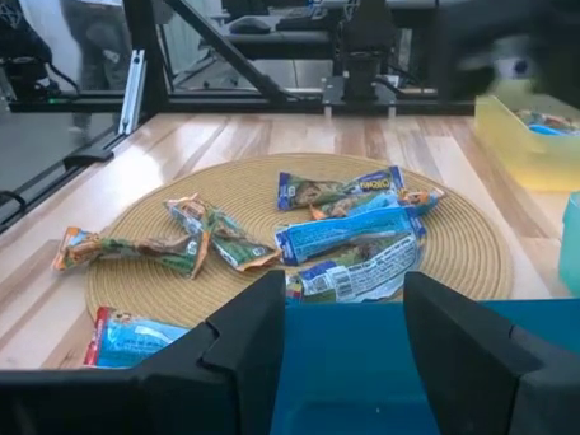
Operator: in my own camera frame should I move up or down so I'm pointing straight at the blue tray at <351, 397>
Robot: down
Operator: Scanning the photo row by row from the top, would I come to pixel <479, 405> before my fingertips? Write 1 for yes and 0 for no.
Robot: 0
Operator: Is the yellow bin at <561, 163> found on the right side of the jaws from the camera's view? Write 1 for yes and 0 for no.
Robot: 1
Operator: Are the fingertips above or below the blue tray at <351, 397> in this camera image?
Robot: above
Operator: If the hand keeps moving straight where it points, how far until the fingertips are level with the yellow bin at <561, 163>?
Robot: 344mm
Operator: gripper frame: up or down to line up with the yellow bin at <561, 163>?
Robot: down
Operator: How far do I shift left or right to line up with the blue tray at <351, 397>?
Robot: right by 15mm
